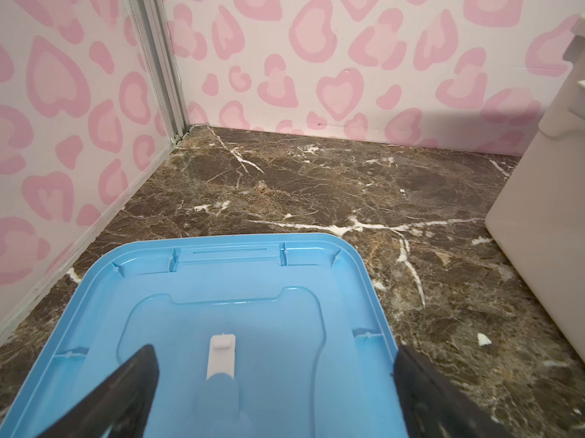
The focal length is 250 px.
please estimate depth for pixel <225, 152>
Answer in mm.
375
Estimate how far from the lens pixel <60, 190> is. Answer in mm.
270
How far back from the lens is pixel <22, 225> (mm)?
236
Where along the depth axis is pixel <471, 97>, counting from the camera (mm)?
392
